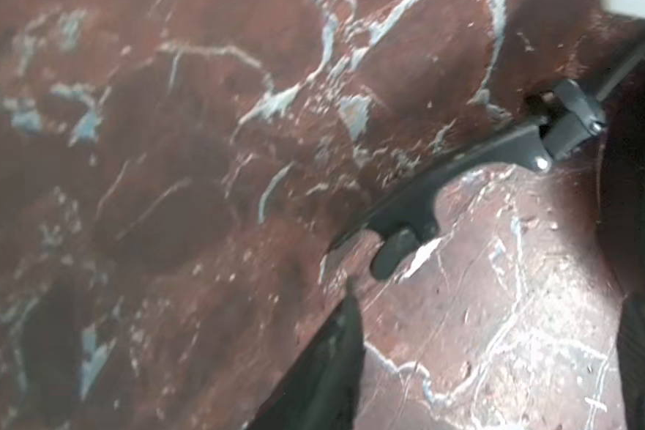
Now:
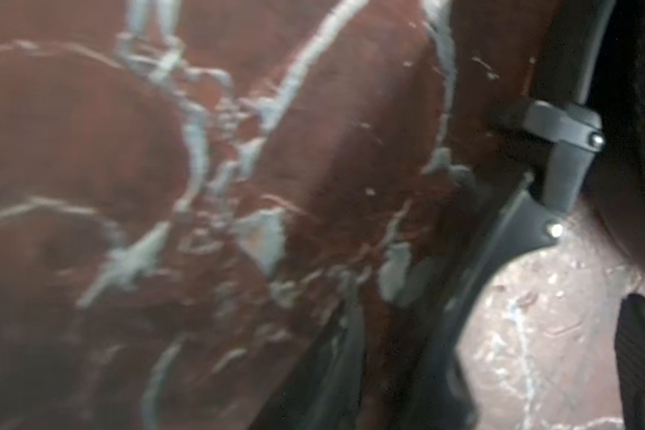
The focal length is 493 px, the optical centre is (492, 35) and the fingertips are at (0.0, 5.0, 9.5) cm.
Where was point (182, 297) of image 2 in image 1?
[298, 137]
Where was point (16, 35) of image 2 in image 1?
out of view
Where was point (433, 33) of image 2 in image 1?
[491, 8]
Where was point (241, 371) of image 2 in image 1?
[323, 201]
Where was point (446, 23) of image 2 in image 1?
[502, 3]
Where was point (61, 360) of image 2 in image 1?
[221, 153]
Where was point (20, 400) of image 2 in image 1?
[193, 170]
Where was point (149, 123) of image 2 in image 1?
[303, 19]
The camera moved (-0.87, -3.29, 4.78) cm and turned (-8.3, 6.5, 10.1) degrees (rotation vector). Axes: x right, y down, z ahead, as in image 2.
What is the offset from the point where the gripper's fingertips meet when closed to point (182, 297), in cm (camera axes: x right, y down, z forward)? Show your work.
In image 1: (298, 137)
Lens distortion: small
With the camera's turn undone = (298, 137) rotated by (8.3, -6.5, -10.1) degrees = (252, 106)
Shift in y = 106 - 297 = -191 px
Pixels from centre = 106 - 35 = 71 px
Depth = (focal length * move down - pixels from centre * move ahead) / shift = (493 * (-3.29) - 71 * 4.78) / (-191) = (-1621.97 - 339.38) / (-191) = -1961.35 / (-191) = 10.3 cm
Right of the camera ~ -6.5 cm
Down from the camera ~ 5.1 cm
Offset = (right, down, depth) - fingertips = (-6.5, 5.1, 10.3) - (0.0, 5.0, 9.5) = (-6.5, 0.1, 0.8) cm
Between the fingers? no
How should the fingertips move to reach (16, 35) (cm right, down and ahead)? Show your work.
In image 1: out of view, so can't triangulate
Estimated depth ~ 9.9 cm
Right of the camera = (x - centre x) * depth / focal length = (16 - 492) * 9.9 / 493 = -9.6 cm
Down from the camera = (y - centre y) * depth / focal length = (35 - 35) * 9.9 / 493 = 0.0 cm
Offset = (right, down, depth) - fingertips = (-9.6, 0.0, 9.9) - (0.0, 5.0, 9.5) = (-9.6, -5.0, 0.4) cm
Between the fingers? no
